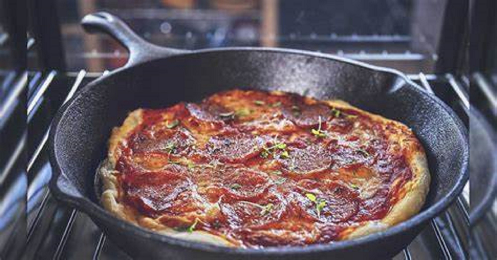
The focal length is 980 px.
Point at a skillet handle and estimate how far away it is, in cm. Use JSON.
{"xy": [125, 37], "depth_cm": 81.0}
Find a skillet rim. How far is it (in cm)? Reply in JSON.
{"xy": [296, 249], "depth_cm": 57.3}
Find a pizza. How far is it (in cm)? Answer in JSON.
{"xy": [262, 171], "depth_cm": 71.9}
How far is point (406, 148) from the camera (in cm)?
73.2
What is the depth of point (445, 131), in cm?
72.4
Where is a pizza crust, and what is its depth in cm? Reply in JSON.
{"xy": [351, 232], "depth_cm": 64.5}
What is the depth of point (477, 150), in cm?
56.5
